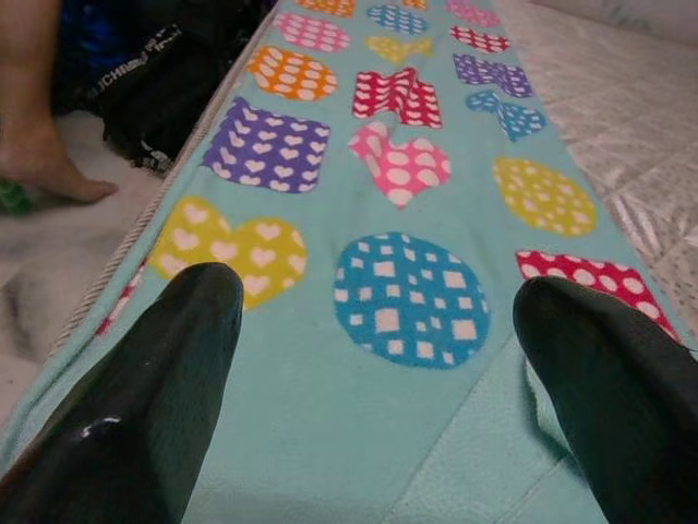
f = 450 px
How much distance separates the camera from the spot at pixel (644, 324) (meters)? 0.074 meters.
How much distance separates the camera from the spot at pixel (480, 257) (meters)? 0.407 meters.
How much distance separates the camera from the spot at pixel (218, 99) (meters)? 0.510 meters.
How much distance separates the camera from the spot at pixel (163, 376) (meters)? 0.063 meters.
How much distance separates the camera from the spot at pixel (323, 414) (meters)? 0.272 meters.
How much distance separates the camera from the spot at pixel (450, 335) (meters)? 0.335 meters.
